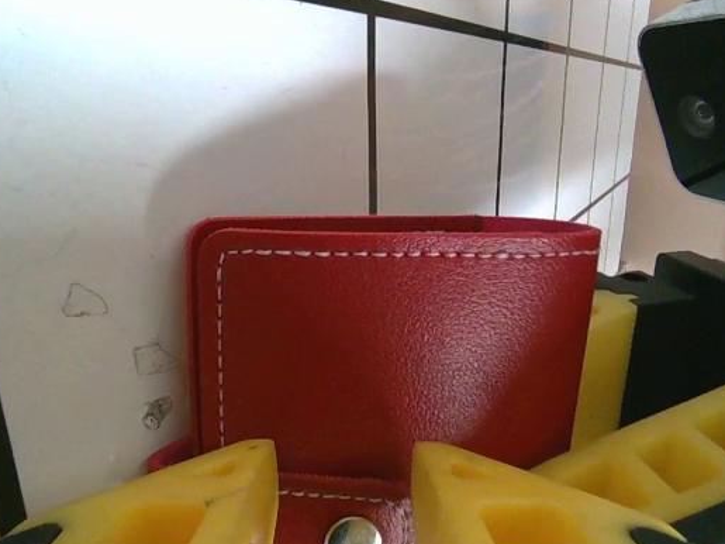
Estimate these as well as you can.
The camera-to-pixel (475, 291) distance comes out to 9.1 centimetres.
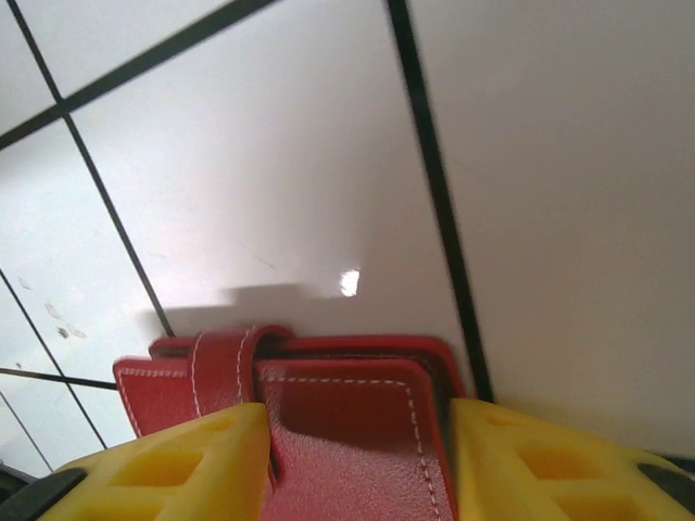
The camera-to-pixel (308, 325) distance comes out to 10.8 centimetres.
